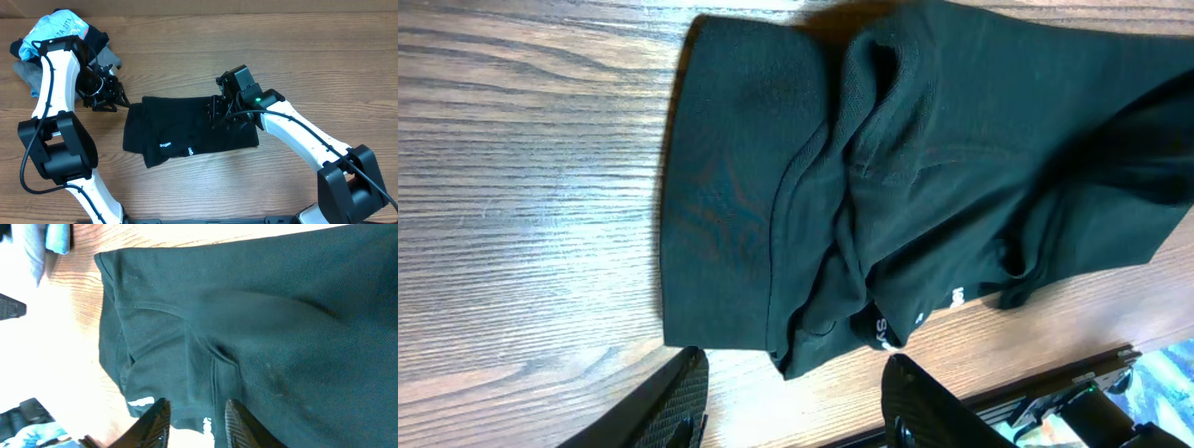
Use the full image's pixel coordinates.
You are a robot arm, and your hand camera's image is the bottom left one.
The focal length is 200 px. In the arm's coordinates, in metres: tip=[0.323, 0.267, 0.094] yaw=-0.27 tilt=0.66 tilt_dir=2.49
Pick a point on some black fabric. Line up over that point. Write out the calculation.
Black fabric: pixel (261, 317)
Going straight down, the gripper lands at: (266, 356)
Offset right in the image ≈ -0.002 m
Offset up in the image ≈ 0.035 m
Image right, in the arm's axes = (cos(yaw), sin(yaw)) = (cos(-0.27), sin(-0.27)) = (0.964, -0.267)
Image up, in the arm's axes = (-sin(yaw), cos(yaw)) = (0.267, 0.964)
Move = offset right · image right + offset up · image up = -0.002 · (0.964, -0.267) + 0.035 · (0.267, 0.964) = (0.007, 0.034) m
Goal = tip + move = (0.323, 0.267) + (0.007, 0.034) = (0.330, 0.301) m
Length of the move = √(0.007² + 0.034²) = 0.035 m
Lined up before moving (within 0.02 m)? 0.035 ≥ 0.02, so no
